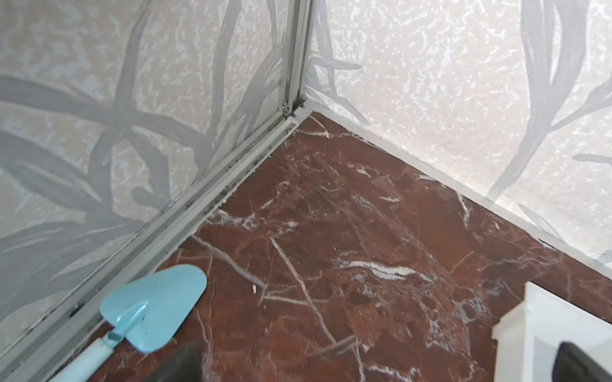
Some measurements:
Now determine: the spot at (312, 178) or the spot at (449, 347), which is farther from the camera?
=> the spot at (312, 178)
Now determine: the spot at (234, 260) or the light blue trowel at (150, 310), which is farther from the camera?
=> the spot at (234, 260)
Now determine: the spot at (341, 43) or the spot at (608, 79), which is farther from the camera?
=> the spot at (341, 43)
Now determine: the spot at (22, 89) or the spot at (564, 280), which is farther from the camera?
=> the spot at (564, 280)
Can you measure the light blue trowel at (150, 310) to the spot at (341, 43)?
=> 414 millimetres
What is the true 3D distance from the spot at (234, 260) to the spot at (608, 79)?
=> 500 millimetres
